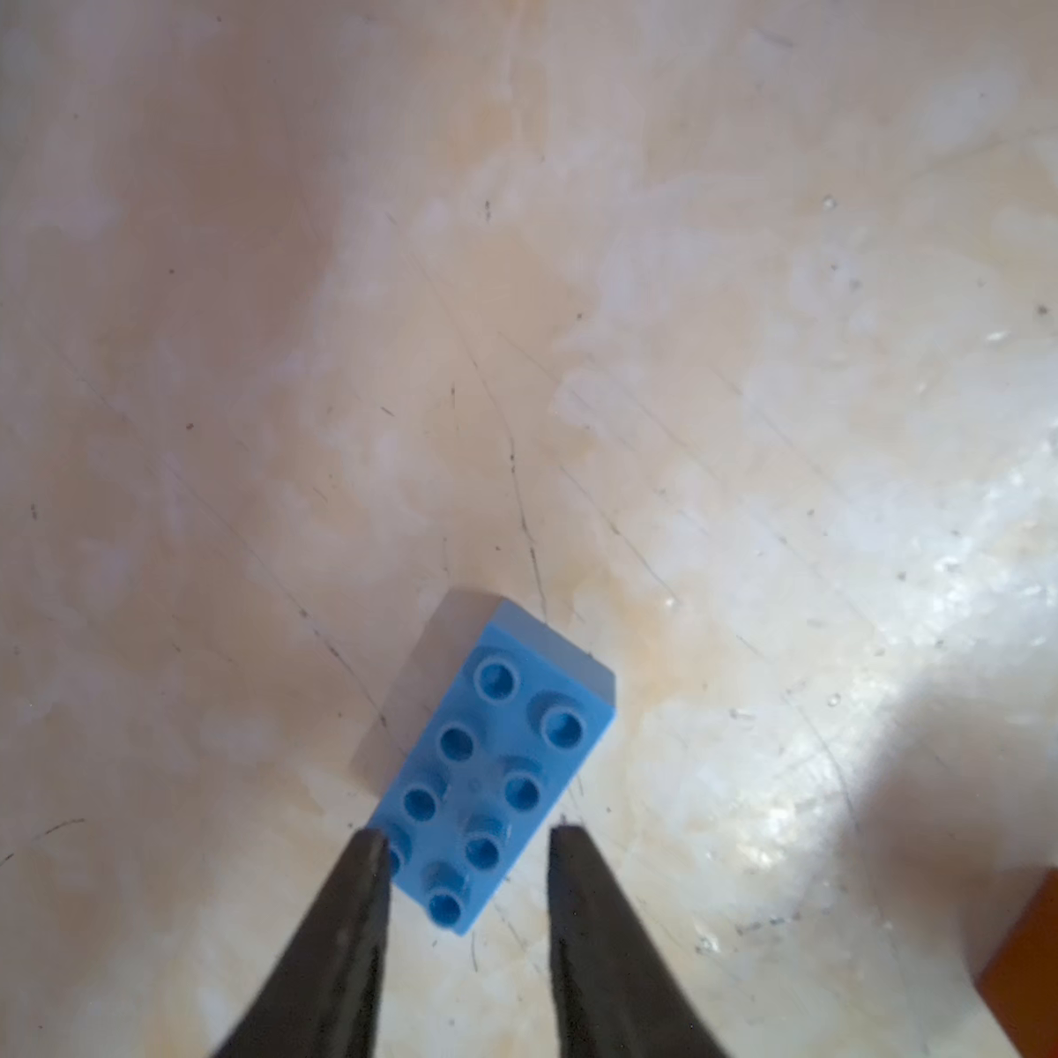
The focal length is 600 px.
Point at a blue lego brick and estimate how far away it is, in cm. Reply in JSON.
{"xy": [516, 729], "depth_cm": 12.3}
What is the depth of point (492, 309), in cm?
13.5
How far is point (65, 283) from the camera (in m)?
0.161
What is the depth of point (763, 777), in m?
0.133
